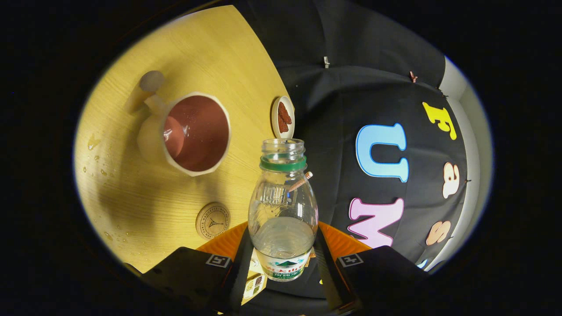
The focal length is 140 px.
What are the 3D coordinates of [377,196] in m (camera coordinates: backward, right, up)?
(-0.543, 0.423, -0.173)

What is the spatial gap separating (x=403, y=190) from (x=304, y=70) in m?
0.976

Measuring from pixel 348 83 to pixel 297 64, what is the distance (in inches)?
14.11

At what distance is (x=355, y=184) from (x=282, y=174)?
1.946 feet

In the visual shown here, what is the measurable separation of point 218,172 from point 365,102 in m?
0.816

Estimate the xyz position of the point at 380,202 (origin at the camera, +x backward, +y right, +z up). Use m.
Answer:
(-0.532, 0.439, -0.202)

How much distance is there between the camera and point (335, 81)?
713 mm

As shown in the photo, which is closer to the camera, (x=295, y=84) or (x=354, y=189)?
(x=354, y=189)

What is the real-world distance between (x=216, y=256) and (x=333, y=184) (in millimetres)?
609

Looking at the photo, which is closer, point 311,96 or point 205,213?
point 205,213

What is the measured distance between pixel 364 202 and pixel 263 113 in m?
0.597

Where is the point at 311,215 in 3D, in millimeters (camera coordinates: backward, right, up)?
(-100, 20, -44)

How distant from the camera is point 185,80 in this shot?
166mm

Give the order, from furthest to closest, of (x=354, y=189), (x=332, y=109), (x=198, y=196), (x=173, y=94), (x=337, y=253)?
(x=332, y=109), (x=354, y=189), (x=198, y=196), (x=173, y=94), (x=337, y=253)

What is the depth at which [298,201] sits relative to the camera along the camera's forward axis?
0.096 metres

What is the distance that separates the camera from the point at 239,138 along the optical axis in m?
0.366

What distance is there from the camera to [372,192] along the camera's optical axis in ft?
1.817

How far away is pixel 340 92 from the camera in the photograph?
0.707 meters

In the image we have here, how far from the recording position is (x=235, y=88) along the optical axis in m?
0.320

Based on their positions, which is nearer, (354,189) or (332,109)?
(354,189)

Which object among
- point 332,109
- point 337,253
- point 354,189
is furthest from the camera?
point 332,109

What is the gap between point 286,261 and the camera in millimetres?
96

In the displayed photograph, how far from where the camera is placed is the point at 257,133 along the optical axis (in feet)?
1.458
